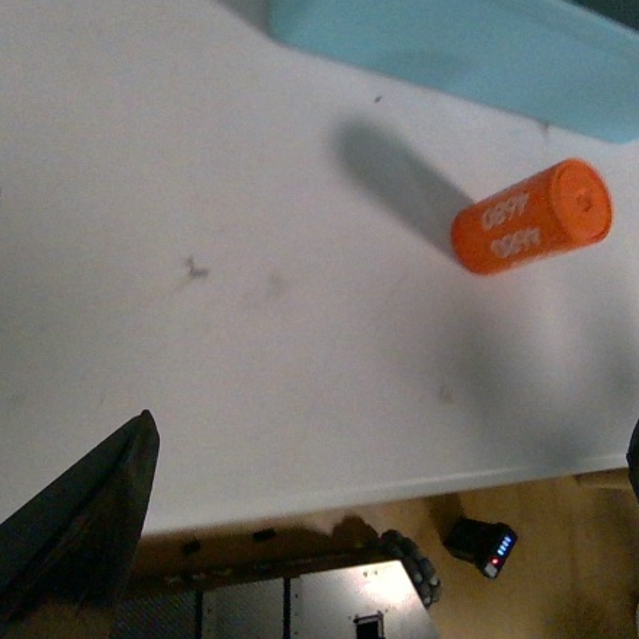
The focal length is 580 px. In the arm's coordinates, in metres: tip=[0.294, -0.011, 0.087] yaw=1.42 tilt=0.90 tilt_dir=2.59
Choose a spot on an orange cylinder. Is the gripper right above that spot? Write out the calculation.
Orange cylinder: pixel (556, 211)
Spot straight below the gripper: (158, 445)
Gap right in the image ≈ 0.160 m
Gap up in the image ≈ 0.113 m
Image right, in the arm's axes = (cos(yaw), sin(yaw)) = (cos(1.42), sin(1.42)) = (0.150, 0.989)
Image up, in the arm's axes = (-sin(yaw), cos(yaw)) = (-0.989, 0.150)
Move = gap right × image right + gap up × image up = 0.160 × (0.150, 0.989) + 0.113 × (-0.989, 0.150) = (-0.088, 0.175) m
Target = tip + move = (0.294, -0.011) + (-0.088, 0.175) = (0.206, 0.164) m
Length of the move = √((-0.088)² + 0.175²) = 0.196 m
Lined up (within 0.02 m)? 0.196 ≥ 0.02, so no
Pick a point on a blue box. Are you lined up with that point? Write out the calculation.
Blue box: pixel (421, 13)
Spot straight below the gripper: (158, 445)
Gap right in the image ≈ 0.082 m
Gap up in the image ≈ 0.198 m
Image right, in the arm's axes = (cos(yaw), sin(yaw)) = (cos(1.42), sin(1.42)) = (0.150, 0.989)
Image up, in the arm's axes = (-sin(yaw), cos(yaw)) = (-0.989, 0.150)
Move = gap right × image right + gap up × image up = 0.082 × (0.150, 0.989) + 0.198 × (-0.989, 0.150) = (-0.184, 0.111) m
Target = tip + move = (0.294, -0.011) + (-0.184, 0.111) = (0.110, 0.100) m
Length of the move = √((-0.184)² + 0.111²) = 0.215 m
Lined up (within 0.02 m)? 0.215 ≥ 0.02, so no
